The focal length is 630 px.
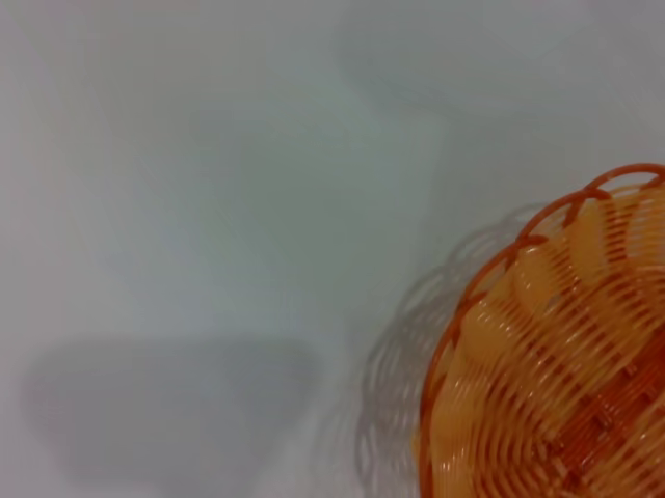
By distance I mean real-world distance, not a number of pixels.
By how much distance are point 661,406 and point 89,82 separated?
0.266 metres

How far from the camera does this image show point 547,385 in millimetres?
237

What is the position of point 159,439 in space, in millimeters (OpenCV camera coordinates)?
(-61, 69, 233)

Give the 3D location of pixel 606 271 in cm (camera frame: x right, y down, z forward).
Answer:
(11.1, 0.8, 25.2)

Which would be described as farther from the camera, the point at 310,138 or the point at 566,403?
the point at 310,138

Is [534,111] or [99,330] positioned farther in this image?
[534,111]

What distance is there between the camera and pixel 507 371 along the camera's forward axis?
238 millimetres

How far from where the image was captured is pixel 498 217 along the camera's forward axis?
27.2 centimetres

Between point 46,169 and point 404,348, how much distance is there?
16.4 cm

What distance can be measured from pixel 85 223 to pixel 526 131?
0.194m

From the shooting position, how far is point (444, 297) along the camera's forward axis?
25.8cm

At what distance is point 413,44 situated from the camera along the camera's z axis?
0.977 ft

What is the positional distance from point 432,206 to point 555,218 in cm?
5.1

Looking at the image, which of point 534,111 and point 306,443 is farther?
point 534,111

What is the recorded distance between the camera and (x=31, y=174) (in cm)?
26.3

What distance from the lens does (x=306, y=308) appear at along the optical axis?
25.3 centimetres

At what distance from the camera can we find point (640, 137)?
0.950ft

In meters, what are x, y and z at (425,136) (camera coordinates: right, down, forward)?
(0.044, -0.051, 0.282)

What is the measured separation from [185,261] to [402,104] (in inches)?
4.72

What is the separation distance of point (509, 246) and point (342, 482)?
0.115m

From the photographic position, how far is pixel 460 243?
267mm
